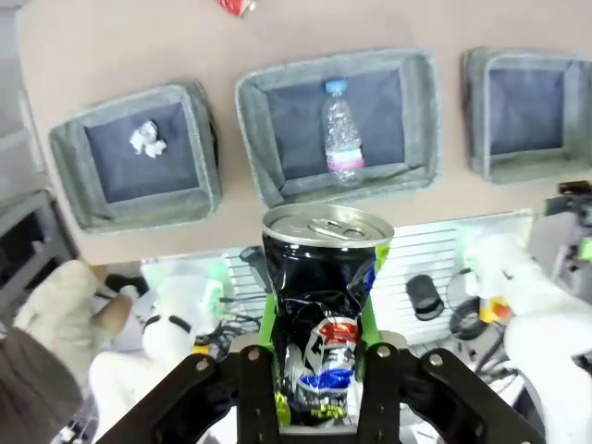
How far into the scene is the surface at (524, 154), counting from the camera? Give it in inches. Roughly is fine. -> 21 inches
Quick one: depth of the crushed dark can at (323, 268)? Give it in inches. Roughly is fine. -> 5 inches
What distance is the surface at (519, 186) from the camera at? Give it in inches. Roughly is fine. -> 23 inches
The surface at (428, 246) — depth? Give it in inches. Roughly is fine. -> 32 inches
